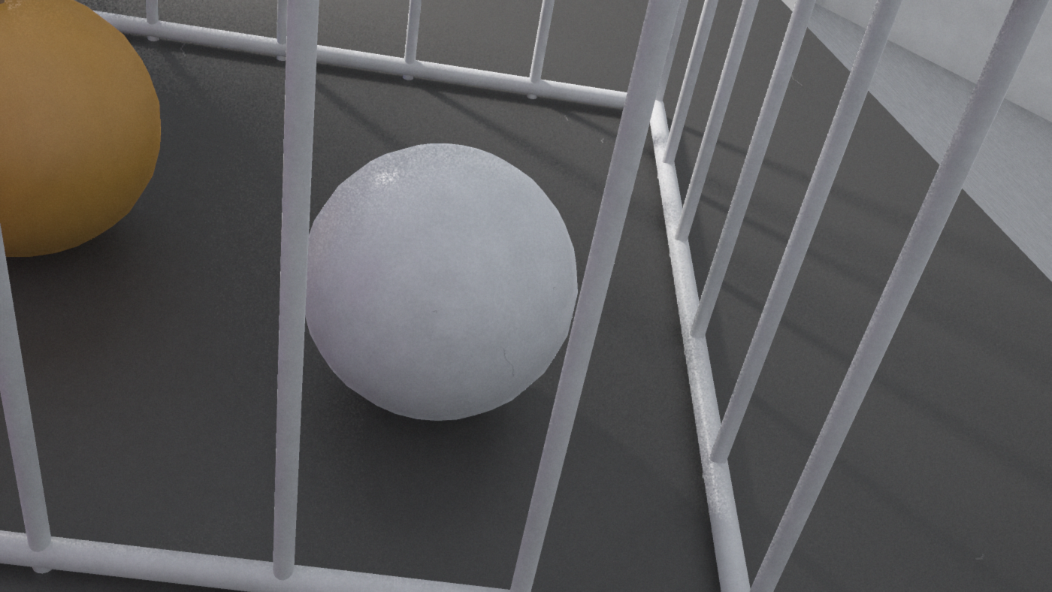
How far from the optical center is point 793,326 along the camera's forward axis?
315 mm

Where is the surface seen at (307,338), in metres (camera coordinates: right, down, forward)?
(-0.056, 0.011, 0.277)

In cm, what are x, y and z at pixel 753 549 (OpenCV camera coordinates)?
(5.1, 5.7, 24.4)

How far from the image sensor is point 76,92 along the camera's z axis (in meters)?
0.252

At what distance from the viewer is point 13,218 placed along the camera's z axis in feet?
0.836

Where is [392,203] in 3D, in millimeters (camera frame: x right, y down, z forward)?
(-28, -19, 225)

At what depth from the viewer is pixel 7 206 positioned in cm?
25.2

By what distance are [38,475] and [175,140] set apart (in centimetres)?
16.9

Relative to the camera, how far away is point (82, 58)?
0.840 feet

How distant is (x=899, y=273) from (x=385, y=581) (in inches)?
4.49

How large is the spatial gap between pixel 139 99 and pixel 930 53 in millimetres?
3086

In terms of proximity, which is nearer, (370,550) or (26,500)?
(26,500)

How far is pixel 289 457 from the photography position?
19.0 centimetres

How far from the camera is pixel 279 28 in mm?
389

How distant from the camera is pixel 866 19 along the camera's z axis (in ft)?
10.329

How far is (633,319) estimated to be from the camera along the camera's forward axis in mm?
305

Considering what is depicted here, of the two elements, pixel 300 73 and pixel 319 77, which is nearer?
pixel 300 73

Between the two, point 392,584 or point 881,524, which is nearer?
point 392,584

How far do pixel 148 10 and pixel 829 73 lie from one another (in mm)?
278

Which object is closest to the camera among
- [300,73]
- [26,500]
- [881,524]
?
[300,73]

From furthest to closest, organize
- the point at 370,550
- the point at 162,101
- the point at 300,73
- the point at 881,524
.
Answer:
1. the point at 162,101
2. the point at 881,524
3. the point at 370,550
4. the point at 300,73

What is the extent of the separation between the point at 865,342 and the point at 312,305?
118mm

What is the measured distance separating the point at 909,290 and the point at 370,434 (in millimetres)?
134
